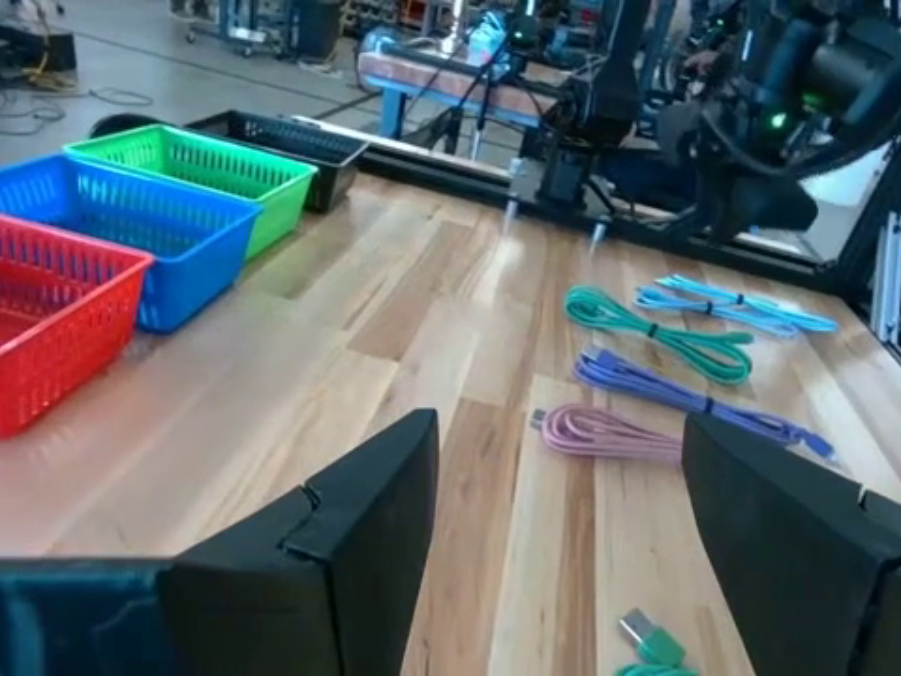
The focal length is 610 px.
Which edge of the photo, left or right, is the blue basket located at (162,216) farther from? right
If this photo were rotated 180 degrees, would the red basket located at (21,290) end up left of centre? no
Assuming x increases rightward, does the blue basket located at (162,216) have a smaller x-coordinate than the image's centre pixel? yes
